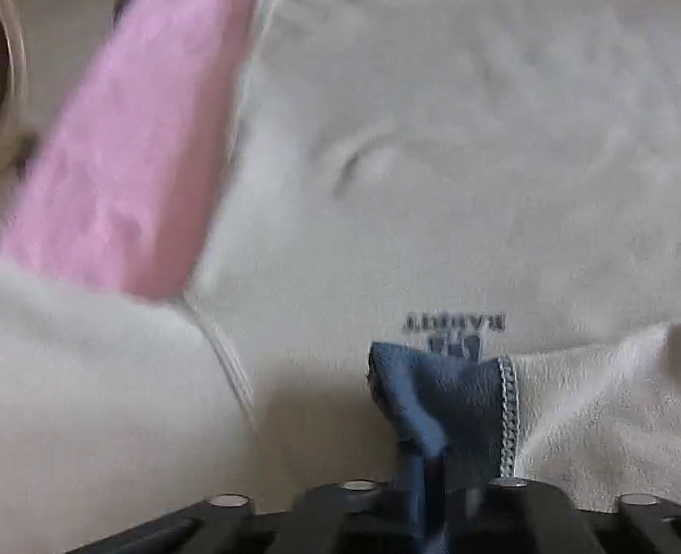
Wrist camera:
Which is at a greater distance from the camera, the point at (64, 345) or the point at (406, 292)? The point at (406, 292).
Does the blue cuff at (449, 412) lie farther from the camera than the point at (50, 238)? No.
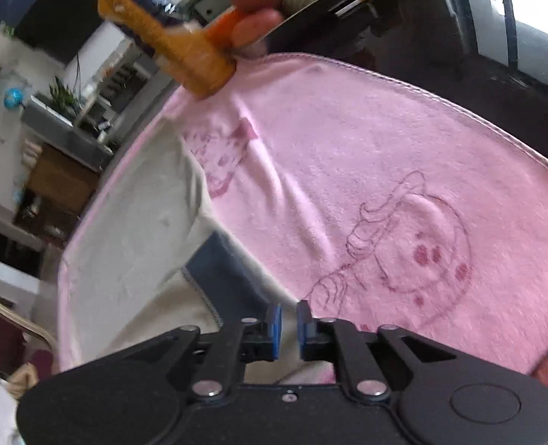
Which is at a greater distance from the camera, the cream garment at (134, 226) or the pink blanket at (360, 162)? The cream garment.
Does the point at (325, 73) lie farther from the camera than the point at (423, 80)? Yes.
